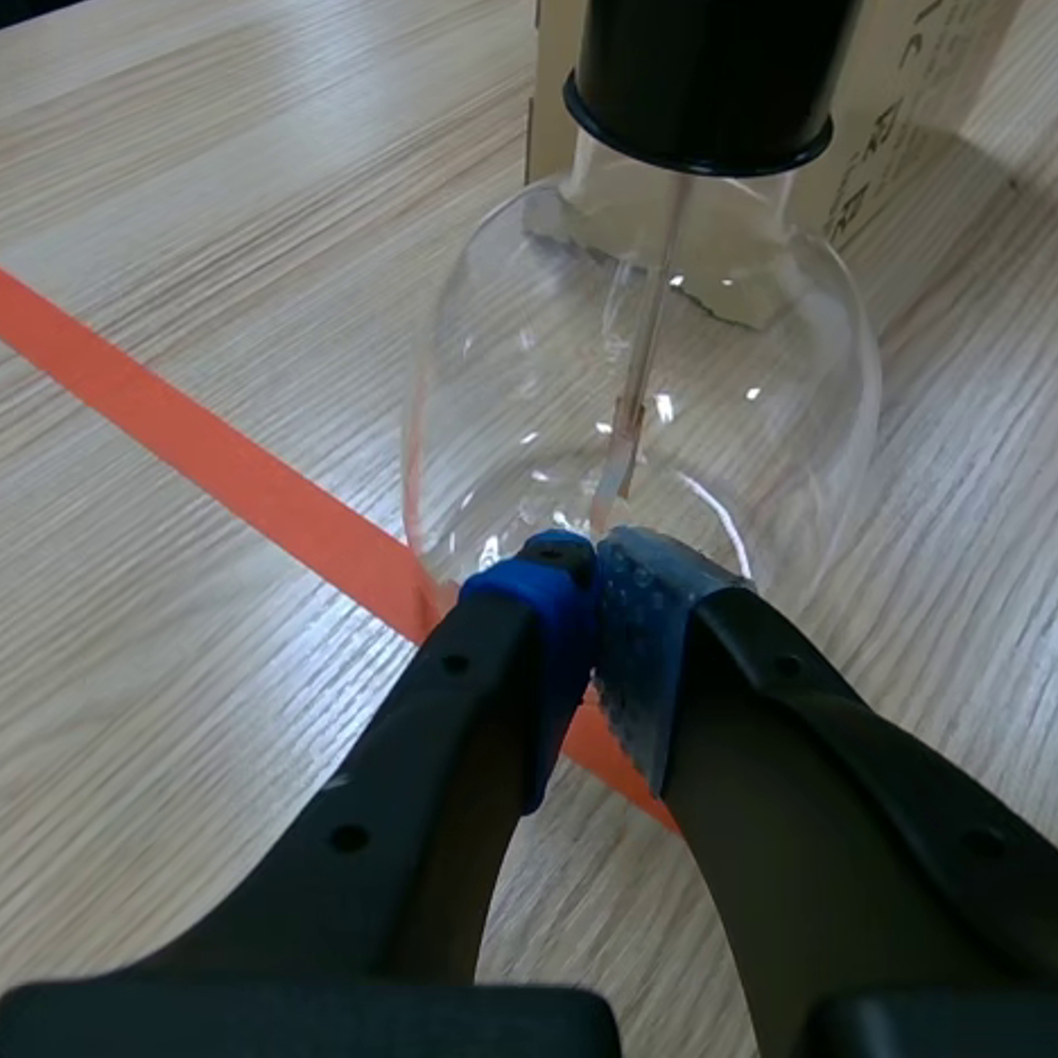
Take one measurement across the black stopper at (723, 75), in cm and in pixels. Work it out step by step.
Real size ≈ 3.8 cm
Opposite edges: (568, 75), (839, 75)
Size in the image = 839 - 568 = 271 px
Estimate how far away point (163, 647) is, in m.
0.200
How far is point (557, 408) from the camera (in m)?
0.158
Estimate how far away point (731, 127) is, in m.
0.118
